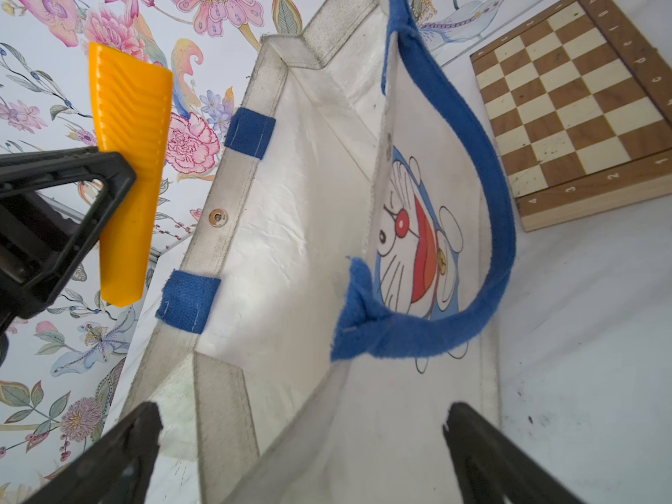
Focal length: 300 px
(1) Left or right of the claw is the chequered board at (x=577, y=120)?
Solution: right
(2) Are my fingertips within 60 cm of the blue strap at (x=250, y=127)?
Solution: yes
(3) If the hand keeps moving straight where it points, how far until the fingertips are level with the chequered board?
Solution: 22.5 cm
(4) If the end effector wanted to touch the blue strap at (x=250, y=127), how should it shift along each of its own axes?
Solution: 4.7 cm left, 6.4 cm up, 21.6 cm forward
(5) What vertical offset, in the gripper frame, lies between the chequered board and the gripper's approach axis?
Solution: 7.0 cm up
